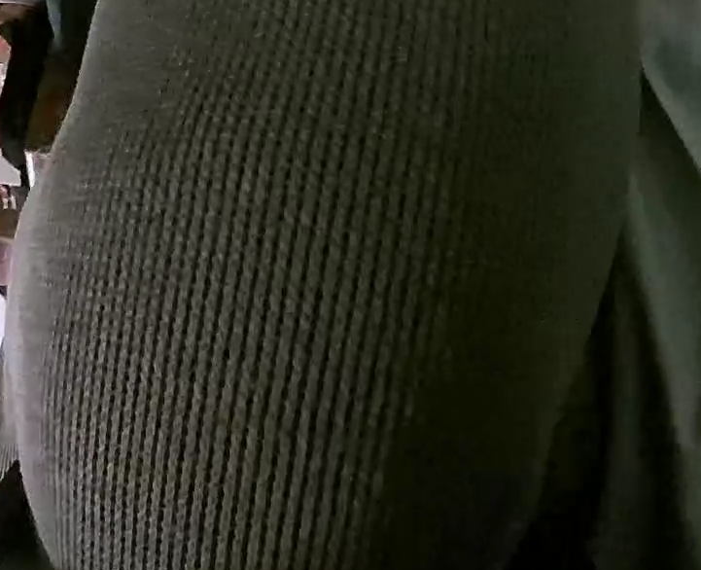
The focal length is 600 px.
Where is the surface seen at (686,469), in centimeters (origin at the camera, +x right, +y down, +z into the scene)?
(6.2, 3.1, 9.3)

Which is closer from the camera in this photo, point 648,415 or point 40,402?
point 40,402

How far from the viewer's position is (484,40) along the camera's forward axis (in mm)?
63

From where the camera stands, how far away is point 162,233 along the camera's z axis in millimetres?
64

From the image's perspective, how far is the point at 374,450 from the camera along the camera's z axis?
6.2 centimetres

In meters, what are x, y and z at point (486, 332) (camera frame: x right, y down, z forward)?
(0.015, 0.005, 0.065)

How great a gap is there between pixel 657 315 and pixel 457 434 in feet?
0.188

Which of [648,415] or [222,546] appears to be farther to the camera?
[648,415]

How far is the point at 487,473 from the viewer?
6.8 cm

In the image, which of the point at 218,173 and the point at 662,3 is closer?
the point at 218,173

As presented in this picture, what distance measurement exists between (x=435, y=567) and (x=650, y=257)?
69mm

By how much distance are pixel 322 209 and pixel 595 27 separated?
0.145 feet

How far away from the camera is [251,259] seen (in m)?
0.062

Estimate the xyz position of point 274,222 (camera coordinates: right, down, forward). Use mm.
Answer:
(-8, -7, 61)

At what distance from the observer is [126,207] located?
0.213 feet

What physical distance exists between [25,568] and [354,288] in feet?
0.226

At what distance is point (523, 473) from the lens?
0.072 m

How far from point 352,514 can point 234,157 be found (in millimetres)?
41

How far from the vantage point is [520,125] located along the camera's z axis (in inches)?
2.57

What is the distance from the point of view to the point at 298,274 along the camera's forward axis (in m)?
0.061

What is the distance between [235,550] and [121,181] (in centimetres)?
4.4
